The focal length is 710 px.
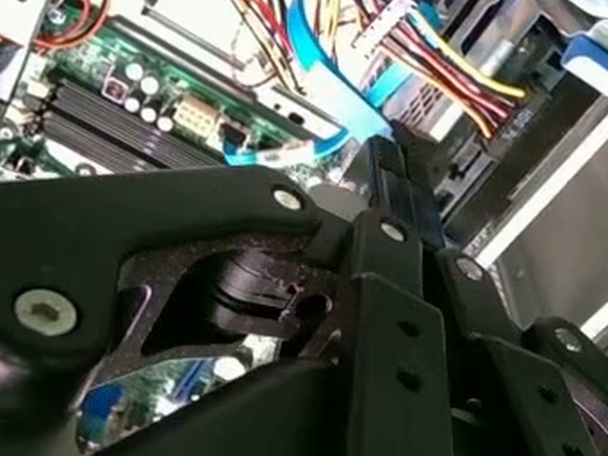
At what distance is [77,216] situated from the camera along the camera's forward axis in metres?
0.088

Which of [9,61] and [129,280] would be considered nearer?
[129,280]

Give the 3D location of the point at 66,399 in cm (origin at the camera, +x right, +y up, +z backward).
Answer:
(-2.4, -1.7, -7.2)

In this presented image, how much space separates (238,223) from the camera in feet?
0.343

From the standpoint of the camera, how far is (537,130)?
20.8cm

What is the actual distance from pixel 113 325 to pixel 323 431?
0.026 meters

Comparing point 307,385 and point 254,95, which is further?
point 254,95

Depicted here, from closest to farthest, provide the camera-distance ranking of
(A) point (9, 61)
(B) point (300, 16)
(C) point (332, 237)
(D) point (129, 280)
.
(D) point (129, 280)
(C) point (332, 237)
(B) point (300, 16)
(A) point (9, 61)

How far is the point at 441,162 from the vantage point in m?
0.221

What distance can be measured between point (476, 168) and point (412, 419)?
151 mm

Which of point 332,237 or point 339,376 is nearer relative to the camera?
point 339,376

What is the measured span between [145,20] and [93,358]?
0.302 m

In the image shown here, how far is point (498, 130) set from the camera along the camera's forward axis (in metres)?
0.199

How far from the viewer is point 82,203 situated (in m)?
0.091

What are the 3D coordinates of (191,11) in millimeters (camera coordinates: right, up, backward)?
(-54, 105, -343)

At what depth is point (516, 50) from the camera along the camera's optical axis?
20.3 cm

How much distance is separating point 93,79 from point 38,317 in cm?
30.3

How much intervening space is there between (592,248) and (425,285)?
18.3cm

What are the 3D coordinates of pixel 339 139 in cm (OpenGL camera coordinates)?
(1.6, 3.8, -30.8)

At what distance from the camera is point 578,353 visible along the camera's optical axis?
118 mm

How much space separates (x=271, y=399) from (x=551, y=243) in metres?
0.262

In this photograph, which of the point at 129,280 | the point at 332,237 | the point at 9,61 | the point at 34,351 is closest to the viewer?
the point at 34,351

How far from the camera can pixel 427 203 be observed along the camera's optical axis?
15.0 centimetres
